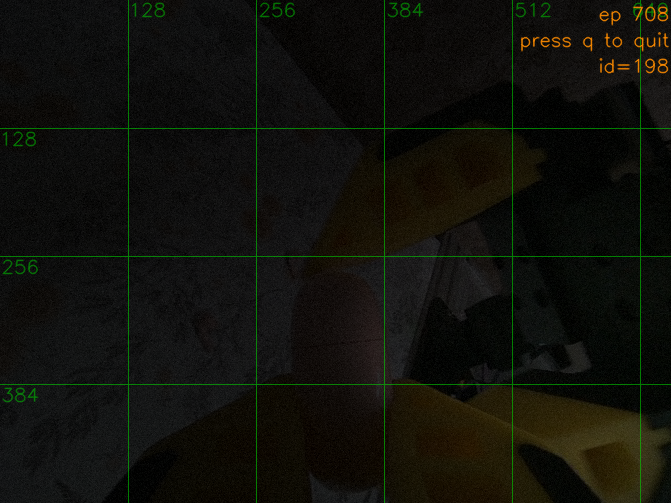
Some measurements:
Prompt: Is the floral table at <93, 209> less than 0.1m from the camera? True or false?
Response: false

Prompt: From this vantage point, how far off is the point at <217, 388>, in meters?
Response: 0.327m

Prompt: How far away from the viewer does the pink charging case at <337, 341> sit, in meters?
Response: 0.078m

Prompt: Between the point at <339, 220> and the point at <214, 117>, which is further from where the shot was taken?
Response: the point at <214, 117>

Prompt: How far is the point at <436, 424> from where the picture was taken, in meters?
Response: 0.069m

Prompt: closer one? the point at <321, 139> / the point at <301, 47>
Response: the point at <321, 139>

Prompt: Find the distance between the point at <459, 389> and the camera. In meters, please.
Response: 0.578m

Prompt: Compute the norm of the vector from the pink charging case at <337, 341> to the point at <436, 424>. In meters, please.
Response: 0.023m

